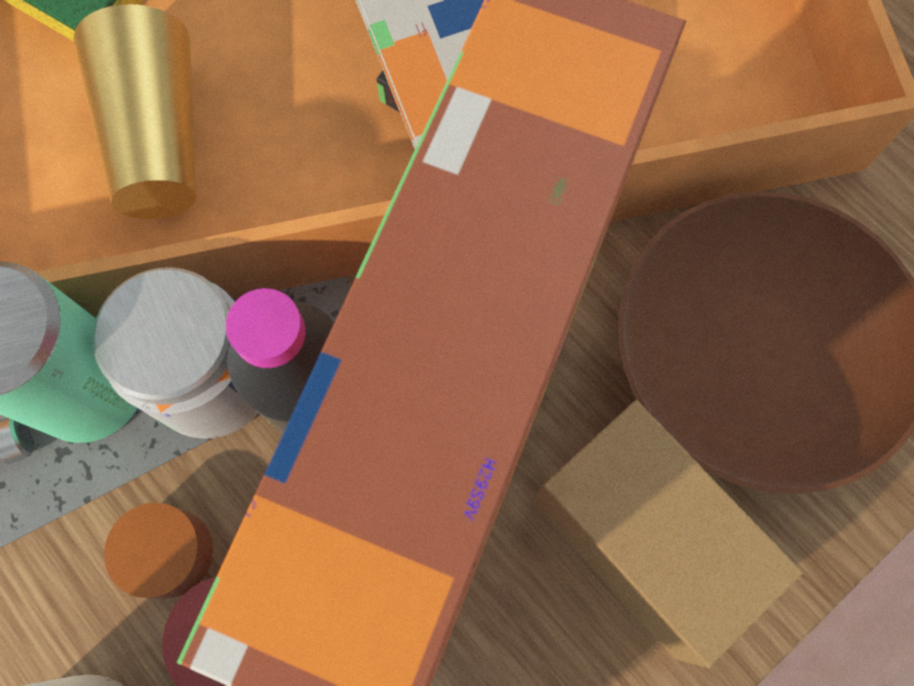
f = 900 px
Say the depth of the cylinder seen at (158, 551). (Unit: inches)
18.4 in.

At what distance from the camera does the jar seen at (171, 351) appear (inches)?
17.0 in.

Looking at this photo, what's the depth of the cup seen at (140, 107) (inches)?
19.8 in.

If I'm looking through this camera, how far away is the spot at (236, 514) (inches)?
19.9 in.

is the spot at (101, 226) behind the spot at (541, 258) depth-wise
Yes.

